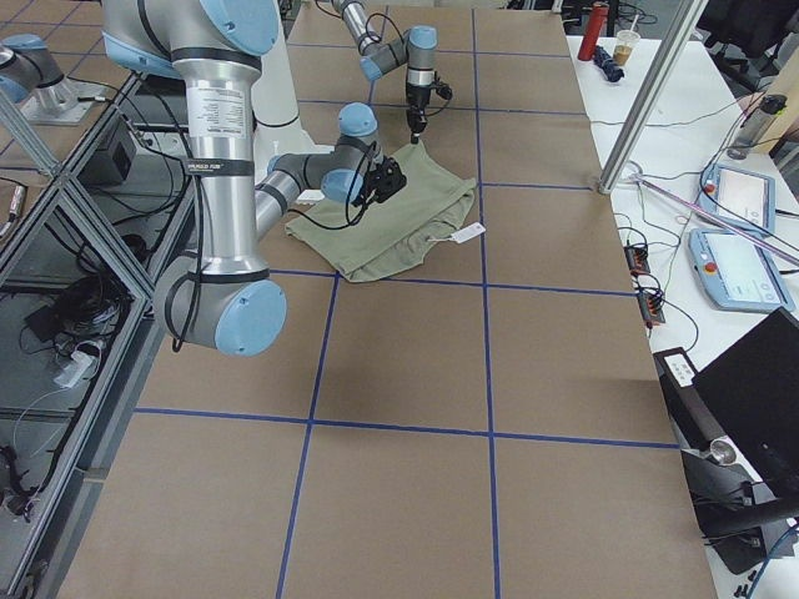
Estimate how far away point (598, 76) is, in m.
2.011
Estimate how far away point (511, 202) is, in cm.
141.8
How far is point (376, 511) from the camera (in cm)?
91.8
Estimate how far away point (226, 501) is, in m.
0.928
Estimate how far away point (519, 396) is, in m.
1.057
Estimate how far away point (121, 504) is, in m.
0.926
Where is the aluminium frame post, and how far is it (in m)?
(682, 28), 1.027 m
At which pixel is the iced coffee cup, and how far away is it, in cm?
(627, 40), 200.7 cm
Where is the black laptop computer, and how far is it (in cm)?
(754, 383), 86.0 cm
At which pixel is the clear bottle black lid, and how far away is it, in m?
(755, 121), 1.625 m
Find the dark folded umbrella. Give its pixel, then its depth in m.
(602, 58), 2.038 m
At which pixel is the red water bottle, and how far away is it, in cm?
(596, 23), 194.5 cm
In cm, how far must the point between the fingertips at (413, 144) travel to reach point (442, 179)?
16.1
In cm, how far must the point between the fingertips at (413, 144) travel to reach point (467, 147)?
19.2
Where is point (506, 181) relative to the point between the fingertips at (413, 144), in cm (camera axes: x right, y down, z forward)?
29.4, 13.4, -4.3
